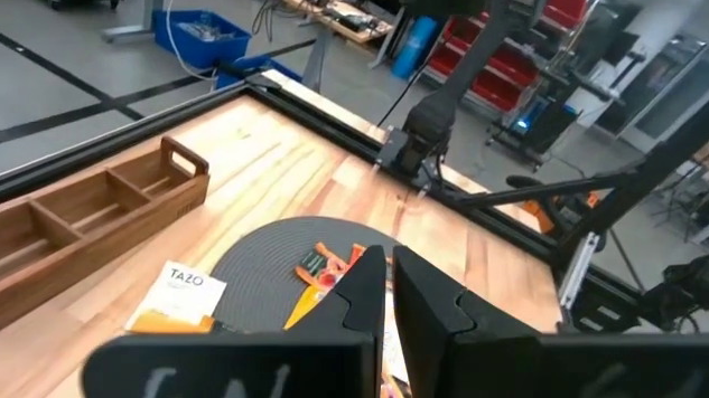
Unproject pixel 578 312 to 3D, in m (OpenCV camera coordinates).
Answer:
(0.466, 0.236, 0.742)

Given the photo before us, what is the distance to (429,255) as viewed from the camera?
596 mm

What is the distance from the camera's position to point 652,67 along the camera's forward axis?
12.469ft

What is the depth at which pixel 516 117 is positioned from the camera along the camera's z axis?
148.44 inches

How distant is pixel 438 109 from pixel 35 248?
595 millimetres

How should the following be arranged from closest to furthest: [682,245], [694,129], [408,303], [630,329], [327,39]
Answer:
1. [408,303]
2. [694,129]
3. [630,329]
4. [327,39]
5. [682,245]

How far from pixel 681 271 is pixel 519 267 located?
1.058 ft

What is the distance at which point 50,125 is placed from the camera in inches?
62.88

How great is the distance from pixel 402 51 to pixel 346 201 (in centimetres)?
374.0

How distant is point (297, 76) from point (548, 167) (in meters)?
2.69

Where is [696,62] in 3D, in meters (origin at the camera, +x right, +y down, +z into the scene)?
(3.566, -1.432, 3.738)

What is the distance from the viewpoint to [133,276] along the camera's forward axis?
14.45 inches

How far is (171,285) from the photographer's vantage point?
37.3 centimetres

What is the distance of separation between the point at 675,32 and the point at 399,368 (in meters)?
4.86

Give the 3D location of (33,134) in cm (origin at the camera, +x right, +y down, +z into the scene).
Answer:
(-134.9, -27.1, 151.8)

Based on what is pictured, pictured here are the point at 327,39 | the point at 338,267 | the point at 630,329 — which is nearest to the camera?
the point at 338,267

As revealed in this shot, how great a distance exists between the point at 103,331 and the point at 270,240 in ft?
0.67

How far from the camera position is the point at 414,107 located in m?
0.68

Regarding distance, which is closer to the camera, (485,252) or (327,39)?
(485,252)

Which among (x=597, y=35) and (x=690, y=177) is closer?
(x=597, y=35)

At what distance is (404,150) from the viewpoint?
72.4 cm

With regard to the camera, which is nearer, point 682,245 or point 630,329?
point 630,329

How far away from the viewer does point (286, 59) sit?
10.420 feet
